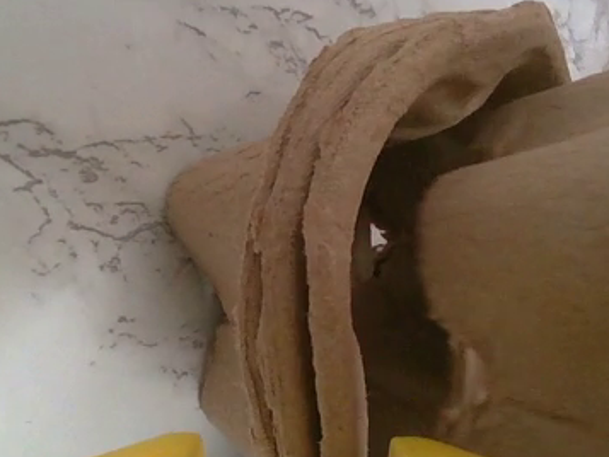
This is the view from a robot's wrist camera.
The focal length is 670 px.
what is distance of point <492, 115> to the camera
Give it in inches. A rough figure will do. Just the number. 5
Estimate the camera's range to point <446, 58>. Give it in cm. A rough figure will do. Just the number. 10
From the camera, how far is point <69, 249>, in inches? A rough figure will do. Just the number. 4
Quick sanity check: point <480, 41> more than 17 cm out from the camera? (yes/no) no
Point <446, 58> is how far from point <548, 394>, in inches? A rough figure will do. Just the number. 2
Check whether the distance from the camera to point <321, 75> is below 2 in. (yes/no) no
